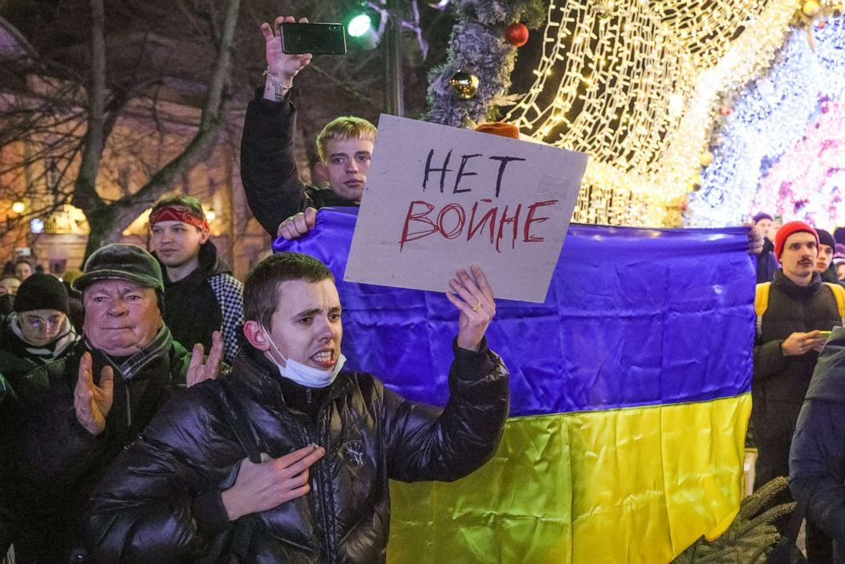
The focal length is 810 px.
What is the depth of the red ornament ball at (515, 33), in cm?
401.2
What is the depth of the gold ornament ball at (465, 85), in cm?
395.3
